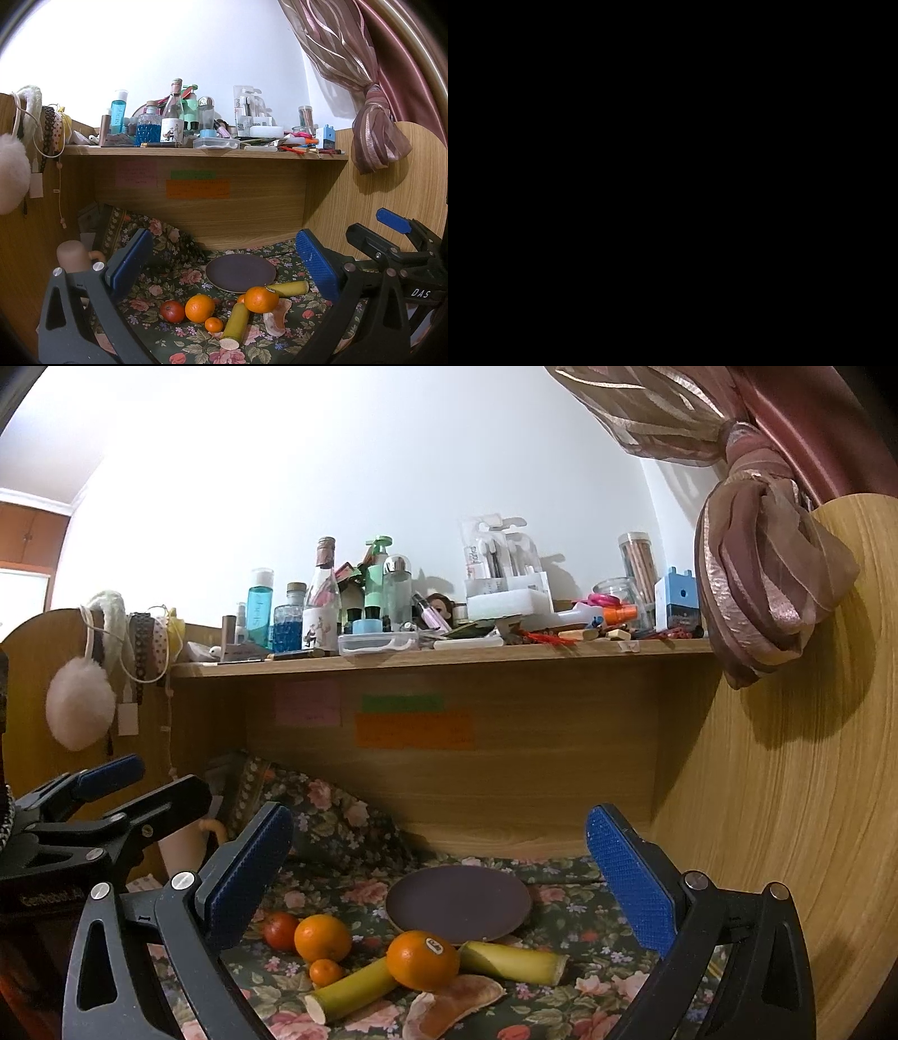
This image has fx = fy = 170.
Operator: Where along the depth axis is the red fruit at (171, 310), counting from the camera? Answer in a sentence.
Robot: The z-distance from the camera to the red fruit at (171, 310) is 23.9 cm.
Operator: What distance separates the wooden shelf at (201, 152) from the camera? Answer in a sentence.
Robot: Seen from the camera, the wooden shelf at (201, 152) lies at a depth of 32.5 cm.
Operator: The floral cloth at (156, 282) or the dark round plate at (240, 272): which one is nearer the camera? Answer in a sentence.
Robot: Measured from the camera, the closer of the floral cloth at (156, 282) and the dark round plate at (240, 272) is the floral cloth.
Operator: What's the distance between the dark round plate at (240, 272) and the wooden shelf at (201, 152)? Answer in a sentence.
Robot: The segment joining the dark round plate at (240, 272) and the wooden shelf at (201, 152) has a length of 34.5 cm.
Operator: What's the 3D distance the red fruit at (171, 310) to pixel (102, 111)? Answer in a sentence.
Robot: As the crow flies, the red fruit at (171, 310) to pixel (102, 111) is 61.5 cm.
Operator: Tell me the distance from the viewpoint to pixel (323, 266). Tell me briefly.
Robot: The range from the camera to pixel (323, 266) is 7.0 cm.
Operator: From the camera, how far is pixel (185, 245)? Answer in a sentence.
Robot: The estimated depth of pixel (185, 245) from the camera is 50.8 cm.
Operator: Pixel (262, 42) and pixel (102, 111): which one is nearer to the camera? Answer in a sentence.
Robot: Between pixel (102, 111) and pixel (262, 42), the nearer to the camera turns out to be pixel (102, 111).
